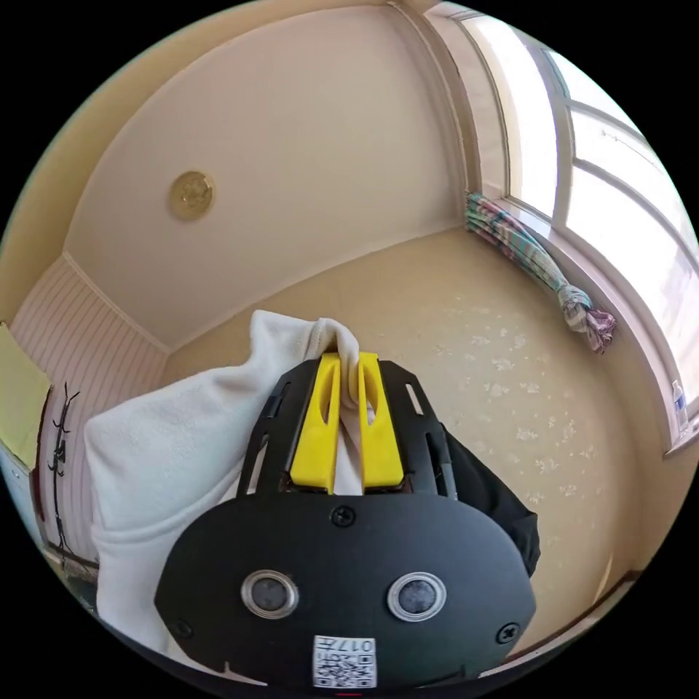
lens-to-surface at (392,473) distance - 63 mm
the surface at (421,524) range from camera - 43 mm
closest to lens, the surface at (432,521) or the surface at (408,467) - the surface at (432,521)
